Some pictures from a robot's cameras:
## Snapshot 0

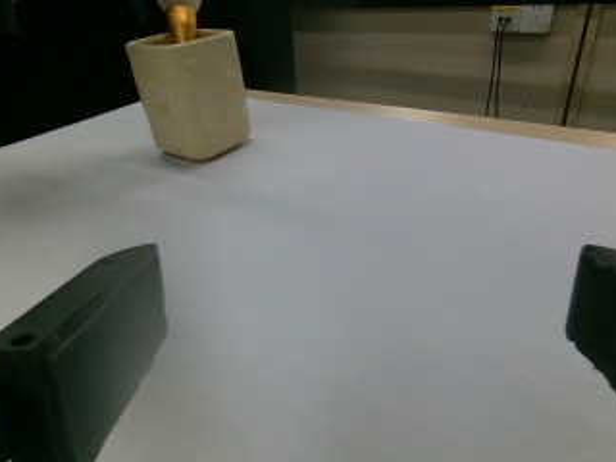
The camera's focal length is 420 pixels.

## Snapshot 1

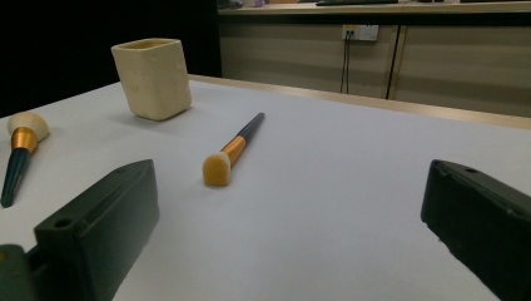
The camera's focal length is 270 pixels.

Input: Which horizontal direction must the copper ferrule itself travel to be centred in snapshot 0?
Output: Right
